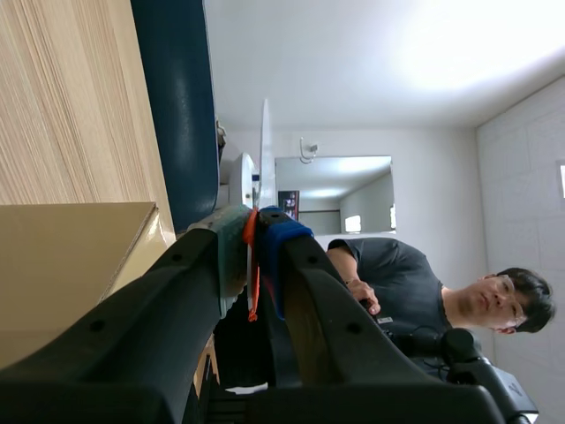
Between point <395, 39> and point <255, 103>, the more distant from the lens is point <255, 103>.
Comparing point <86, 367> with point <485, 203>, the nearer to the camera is point <86, 367>.
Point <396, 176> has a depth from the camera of 2.8 metres.
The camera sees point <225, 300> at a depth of 0.1 metres.
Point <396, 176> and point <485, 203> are 0.7 metres apart.
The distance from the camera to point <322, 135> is 2.8 metres.
